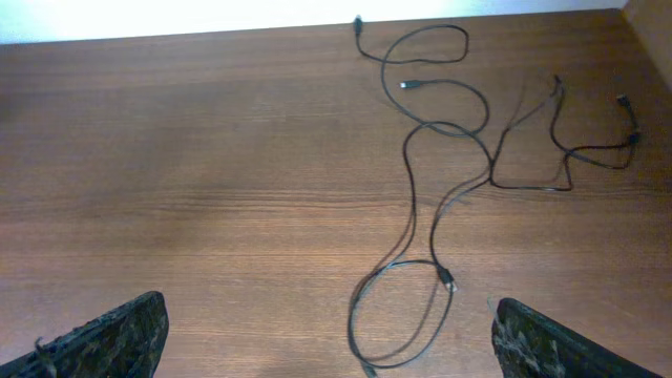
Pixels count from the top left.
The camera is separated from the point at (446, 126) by 56.7cm.
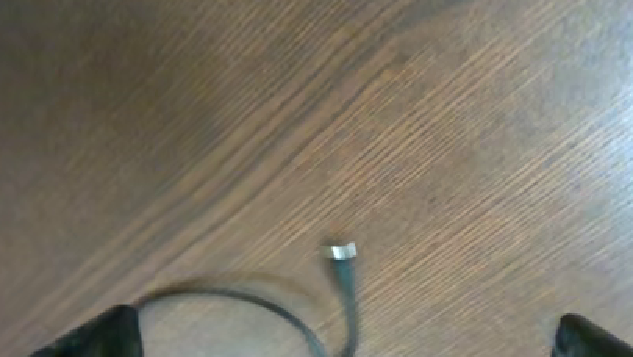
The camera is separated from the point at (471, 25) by 19.6cm.
